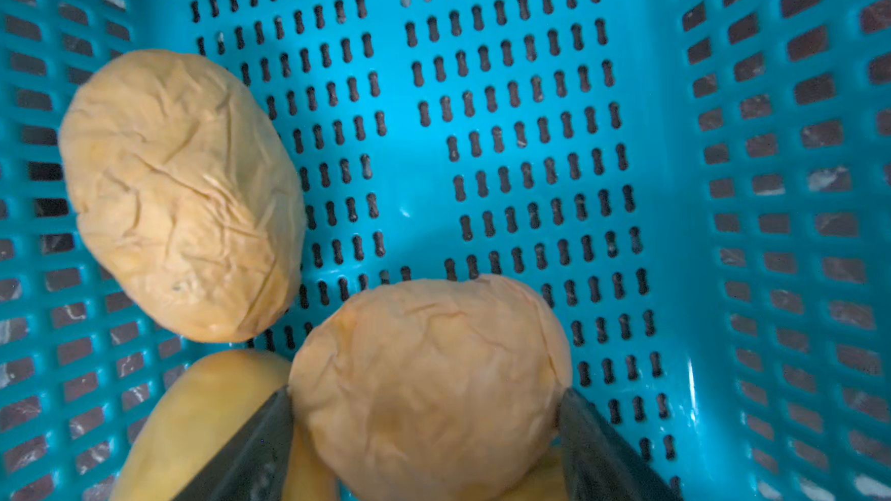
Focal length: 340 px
1. how far is the hand from the tan potato at pixel (418, 350) at the finger tips
1.7 centimetres
